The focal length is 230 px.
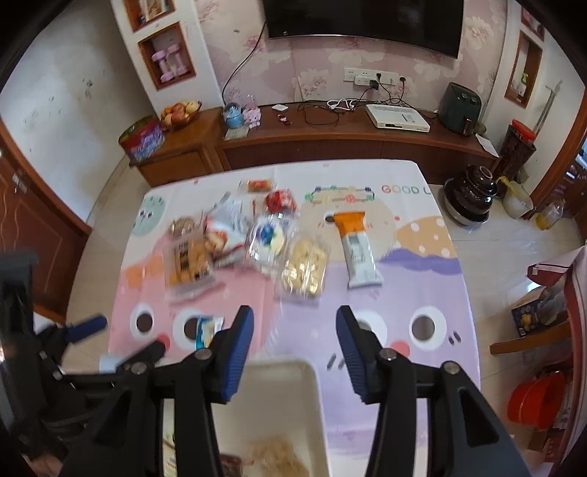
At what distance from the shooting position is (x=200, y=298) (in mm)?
337

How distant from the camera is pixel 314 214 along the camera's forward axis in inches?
15.27

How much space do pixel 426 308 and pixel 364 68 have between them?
133.7cm

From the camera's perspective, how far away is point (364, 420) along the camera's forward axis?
0.749 feet

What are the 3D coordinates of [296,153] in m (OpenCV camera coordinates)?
(0.014, -0.524, 1.107)

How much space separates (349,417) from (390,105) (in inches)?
57.11

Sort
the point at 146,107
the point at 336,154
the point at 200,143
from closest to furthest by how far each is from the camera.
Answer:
the point at 200,143, the point at 336,154, the point at 146,107

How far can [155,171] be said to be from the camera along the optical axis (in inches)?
39.87

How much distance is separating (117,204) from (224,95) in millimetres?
1336

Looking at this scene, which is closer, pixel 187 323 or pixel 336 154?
pixel 187 323

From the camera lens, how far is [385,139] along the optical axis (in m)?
0.976

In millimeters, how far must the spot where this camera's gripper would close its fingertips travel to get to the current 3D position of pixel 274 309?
197

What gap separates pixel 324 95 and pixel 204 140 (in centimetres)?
78.3

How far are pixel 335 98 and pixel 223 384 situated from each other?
150.6cm

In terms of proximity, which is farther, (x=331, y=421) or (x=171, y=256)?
(x=171, y=256)

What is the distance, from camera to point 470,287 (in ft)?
3.022

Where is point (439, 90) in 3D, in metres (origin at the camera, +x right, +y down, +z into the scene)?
(0.946, -1.053, 0.938)

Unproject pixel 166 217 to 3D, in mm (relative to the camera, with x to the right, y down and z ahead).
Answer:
(-281, -78, 430)

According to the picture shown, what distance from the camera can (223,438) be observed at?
0.748ft

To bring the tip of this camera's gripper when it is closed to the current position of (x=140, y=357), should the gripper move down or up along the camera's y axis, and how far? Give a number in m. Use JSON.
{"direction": "down", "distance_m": 0.045}

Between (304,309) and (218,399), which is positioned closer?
(218,399)

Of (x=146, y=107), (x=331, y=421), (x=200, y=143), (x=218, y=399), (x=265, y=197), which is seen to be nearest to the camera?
(x=218, y=399)

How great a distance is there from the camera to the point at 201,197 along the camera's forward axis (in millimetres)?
440

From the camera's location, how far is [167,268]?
1.065ft

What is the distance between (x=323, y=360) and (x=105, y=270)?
5.531ft

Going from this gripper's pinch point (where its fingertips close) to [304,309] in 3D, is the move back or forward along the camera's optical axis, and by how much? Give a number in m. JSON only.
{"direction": "forward", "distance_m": 0.185}

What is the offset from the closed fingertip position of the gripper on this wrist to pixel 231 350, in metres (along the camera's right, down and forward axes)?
(-0.027, 0.003, -0.046)
